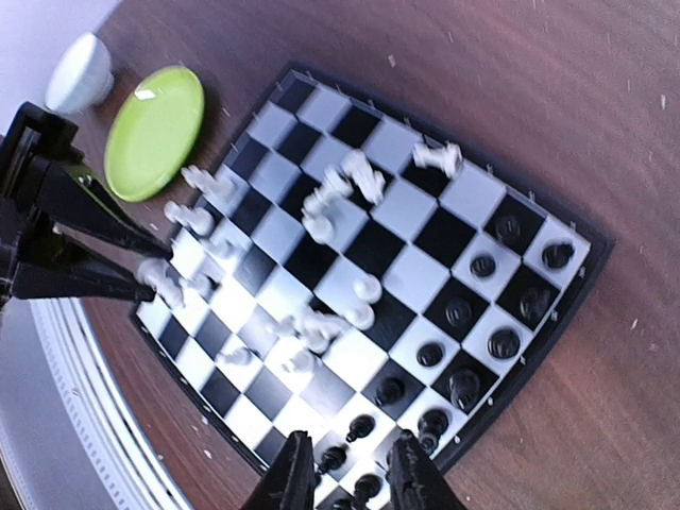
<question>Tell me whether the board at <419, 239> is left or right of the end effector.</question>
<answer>Right.</answer>
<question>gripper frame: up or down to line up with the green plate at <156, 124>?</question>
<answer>Up.</answer>
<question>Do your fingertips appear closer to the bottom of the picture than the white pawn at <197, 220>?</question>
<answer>Yes.</answer>
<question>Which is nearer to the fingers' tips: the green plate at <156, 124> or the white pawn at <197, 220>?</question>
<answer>The white pawn.</answer>
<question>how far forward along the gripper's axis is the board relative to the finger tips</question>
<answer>5.6 inches.</answer>
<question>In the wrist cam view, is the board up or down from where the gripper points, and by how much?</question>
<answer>Up by 0.2 inches.</answer>
